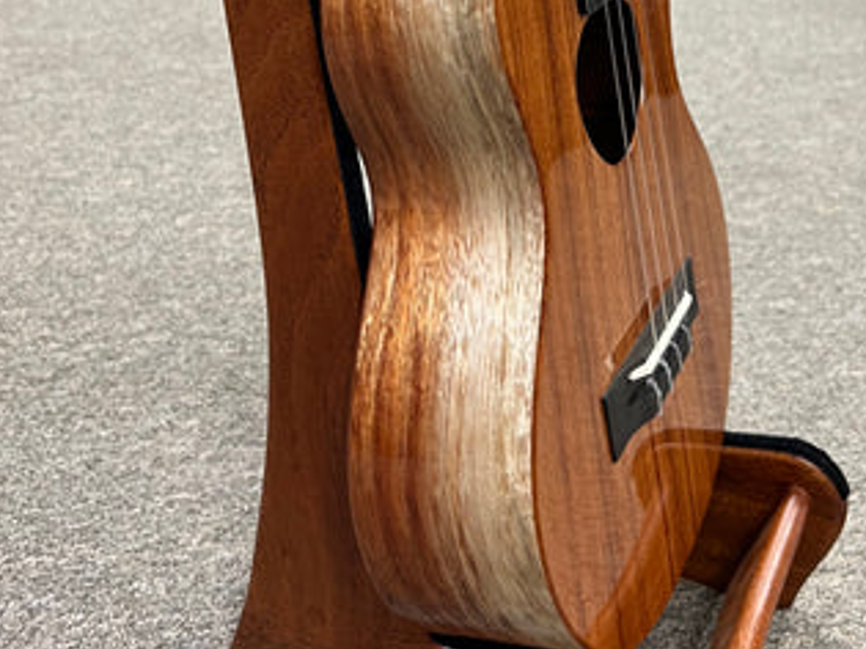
(1) From the camera, how far is the ukulele soundhole at <608, 81>? Give it in cm. A rough figure will do. Reply in plain English.
Solution: The ukulele soundhole at <608, 81> sits 78 centimetres from the camera.
(2) What's the depth to the ukulele bridge? Give it in cm. A rough figure will do. Reply in plain English.
Solution: Judging by eye, the ukulele bridge is 78 centimetres from the camera.
(3) Seen from the camera, which is farther off, the point at <540, 248> or the point at <237, 276>? Reply in plain English.
Solution: In terms of distance to the camera, between the point at <540, 248> and the point at <237, 276> the larger belongs to the point at <237, 276>.
